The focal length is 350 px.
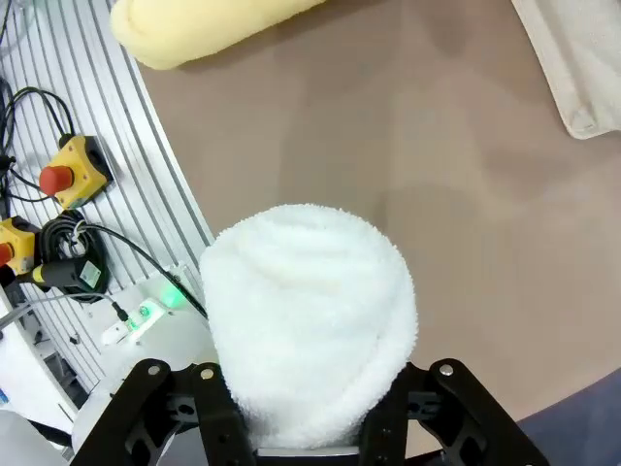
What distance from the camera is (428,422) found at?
0.104 meters

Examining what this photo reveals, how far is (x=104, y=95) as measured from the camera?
411 millimetres

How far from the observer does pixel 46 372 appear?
55.7 cm

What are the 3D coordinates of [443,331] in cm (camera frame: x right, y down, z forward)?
(12.1, 8.4, 30.0)

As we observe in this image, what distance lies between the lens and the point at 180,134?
27.4 centimetres

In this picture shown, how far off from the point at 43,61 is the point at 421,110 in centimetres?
57.7

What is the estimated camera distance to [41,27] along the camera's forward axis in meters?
0.381

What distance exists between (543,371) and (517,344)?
6.0cm

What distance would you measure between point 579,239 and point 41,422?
1.112 meters

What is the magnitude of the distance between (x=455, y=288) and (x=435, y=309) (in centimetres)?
2.6

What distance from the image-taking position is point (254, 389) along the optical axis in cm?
8.6

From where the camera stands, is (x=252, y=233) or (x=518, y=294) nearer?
(x=252, y=233)

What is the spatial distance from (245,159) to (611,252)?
357 mm

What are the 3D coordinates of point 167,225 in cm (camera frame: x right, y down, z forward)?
(-19.9, -2.0, 45.9)

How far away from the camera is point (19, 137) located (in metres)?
0.438

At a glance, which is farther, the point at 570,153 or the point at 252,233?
the point at 570,153

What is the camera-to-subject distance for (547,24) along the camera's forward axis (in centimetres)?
19.4

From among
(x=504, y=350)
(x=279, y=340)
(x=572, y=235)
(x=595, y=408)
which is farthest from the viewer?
(x=595, y=408)

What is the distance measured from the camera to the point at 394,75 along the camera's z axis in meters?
0.243

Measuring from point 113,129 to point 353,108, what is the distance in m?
0.360

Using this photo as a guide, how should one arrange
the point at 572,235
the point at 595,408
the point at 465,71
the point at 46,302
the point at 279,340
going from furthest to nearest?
the point at 46,302 > the point at 595,408 > the point at 572,235 > the point at 465,71 > the point at 279,340

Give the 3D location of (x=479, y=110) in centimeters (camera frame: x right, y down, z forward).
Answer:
(13.2, -10.2, 24.2)

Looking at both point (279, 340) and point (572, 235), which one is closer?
point (279, 340)
